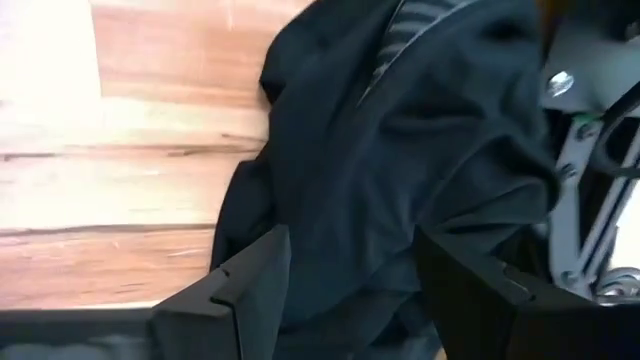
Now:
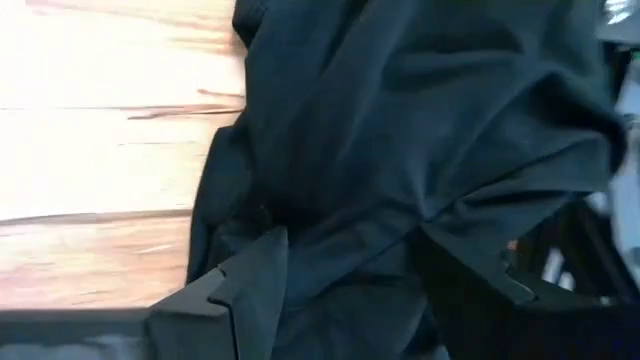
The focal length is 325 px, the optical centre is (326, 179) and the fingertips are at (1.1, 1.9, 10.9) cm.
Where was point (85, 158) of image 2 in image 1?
[133, 184]
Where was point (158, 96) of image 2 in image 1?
[191, 139]
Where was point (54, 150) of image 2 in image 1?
[110, 178]
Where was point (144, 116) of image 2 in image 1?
[179, 154]
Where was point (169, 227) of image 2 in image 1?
[194, 237]
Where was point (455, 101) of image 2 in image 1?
[433, 153]
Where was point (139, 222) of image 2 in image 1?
[172, 232]
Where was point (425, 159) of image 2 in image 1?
[409, 195]
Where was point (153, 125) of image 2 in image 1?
[186, 161]
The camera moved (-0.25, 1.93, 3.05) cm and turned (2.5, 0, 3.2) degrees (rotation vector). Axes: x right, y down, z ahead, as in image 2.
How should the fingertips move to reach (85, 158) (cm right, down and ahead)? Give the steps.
Match in image 1: (133, 184)
Lens distortion: small
With the camera's turn undone = (133, 184) rotated by (-2.5, 0, -3.2) degrees = (134, 209)
Disparity in y = 209 − 158 = 51 px
Pixels from centre = 209 − 179 = 30 px
Depth = (focal length × move down − pixels from centre × move ahead) / disparity = (325 × 1.93 − 30 × 3.05) / 51 = (627.25 − 91.5) / 51 = 535.75 / 51 = 10.5 cm
Right of the camera = (x − centre x) × depth / focal length = (85 − 326) × 10.5 / 325 = -7.8 cm
Down from the camera = (y − centre y) × depth / focal length = (158 − 179) × 10.5 / 325 = -0.7 cm
Offset = (right, down, depth) − fingertips = (-7.8, -0.7, 10.5) − (1.1, 1.9, 10.9) = (-8.9, -2.6, -0.4) cm
Between the fingers? no
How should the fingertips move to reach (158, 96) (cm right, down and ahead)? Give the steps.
Match in image 1: (191, 139)
Lens distortion: small
With the camera's turn undone = (191, 139) rotated by (-2.5, 0, -3.2) degrees = (190, 161)
Disparity in y = 161 − 96 = 65 px
Pixels from centre = 161 − 179 = -18 px
Depth = (focal length × move down − pixels from centre × move ahead) / disparity = (325 × 1.93 − (-18) × 3.05) / 65 = (627.25 − (-54.9)) / 65 = 682.15 / 65 = 10.5 cm
Right of the camera = (x − centre x) × depth / focal length = (158 − 326) × 10.5 / 325 = -5.4 cm
Down from the camera = (y − centre y) × depth / focal length = (96 − 179) × 10.5 / 325 = -2.7 cm
Offset = (right, down, depth) − fingertips = (-5.4, -2.7, 10.5) − (1.1, 1.9, 10.9) = (-6.5, -4.6, -0.4) cm
Between the fingers? no
